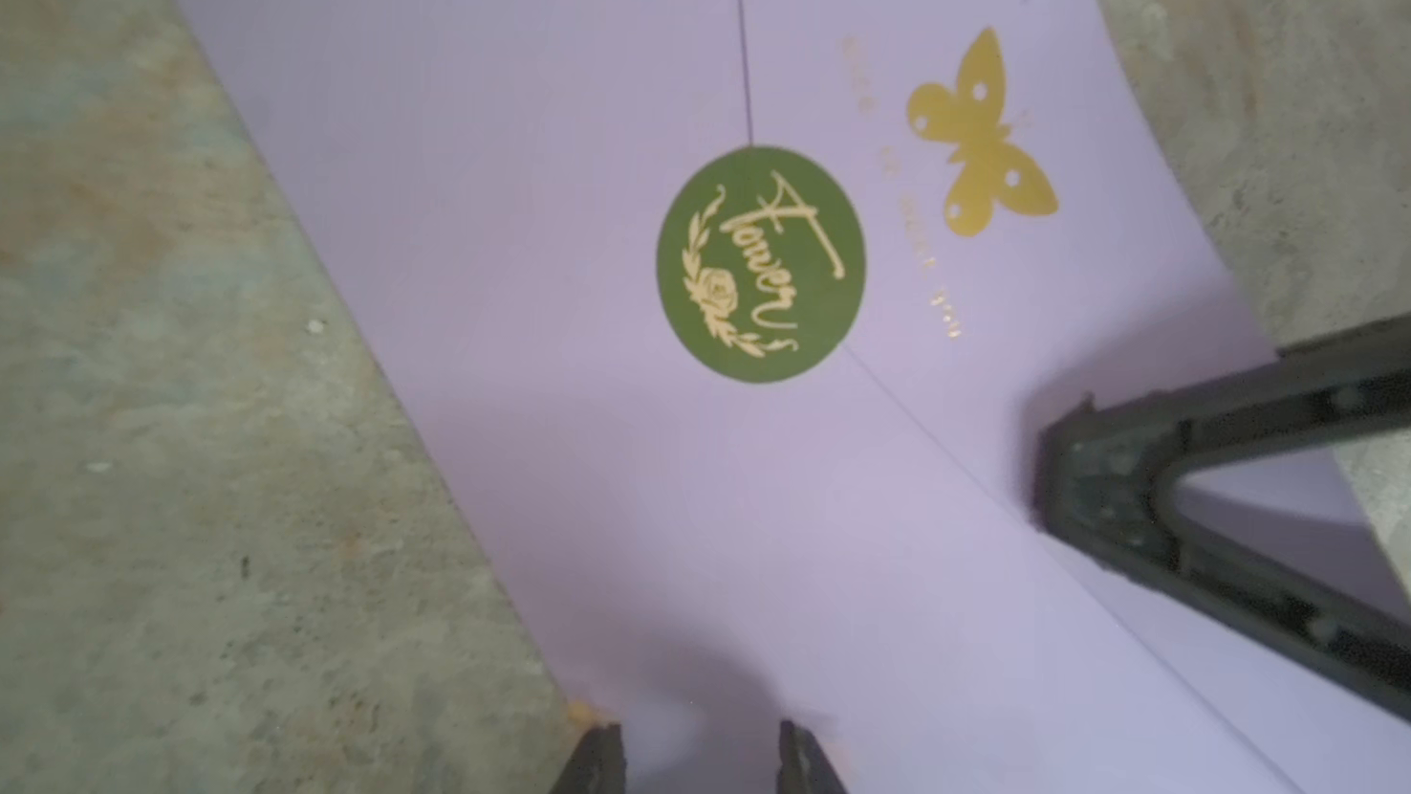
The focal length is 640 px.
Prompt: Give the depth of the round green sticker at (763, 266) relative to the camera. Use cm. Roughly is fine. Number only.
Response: 9

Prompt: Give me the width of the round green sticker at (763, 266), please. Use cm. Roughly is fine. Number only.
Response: 3

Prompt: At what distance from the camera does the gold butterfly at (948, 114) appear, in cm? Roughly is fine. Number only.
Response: 10

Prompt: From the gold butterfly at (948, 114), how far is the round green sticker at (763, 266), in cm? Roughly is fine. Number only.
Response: 4

